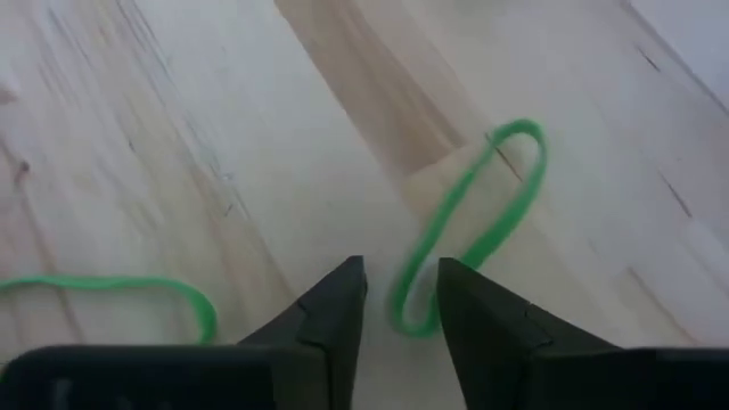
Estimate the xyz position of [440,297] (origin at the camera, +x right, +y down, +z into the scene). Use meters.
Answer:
(0.020, 0.024, 0.098)

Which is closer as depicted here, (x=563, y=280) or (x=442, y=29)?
(x=563, y=280)

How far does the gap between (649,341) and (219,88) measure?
13.6cm

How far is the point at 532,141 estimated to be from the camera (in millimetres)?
108

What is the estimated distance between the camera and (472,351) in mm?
80

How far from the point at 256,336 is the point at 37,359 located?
30mm

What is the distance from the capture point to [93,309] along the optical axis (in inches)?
3.39

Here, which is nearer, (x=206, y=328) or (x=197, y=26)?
(x=206, y=328)

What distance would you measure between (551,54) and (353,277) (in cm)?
9.8

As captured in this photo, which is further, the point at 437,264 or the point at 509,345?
the point at 437,264

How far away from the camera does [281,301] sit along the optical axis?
91 mm

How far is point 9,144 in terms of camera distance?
94mm

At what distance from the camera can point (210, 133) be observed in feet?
0.33

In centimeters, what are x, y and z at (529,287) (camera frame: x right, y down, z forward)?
(4.3, 2.1, 9.7)

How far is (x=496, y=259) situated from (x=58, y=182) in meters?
0.11

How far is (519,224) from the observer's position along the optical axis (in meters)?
0.10

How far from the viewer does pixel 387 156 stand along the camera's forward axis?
0.335ft
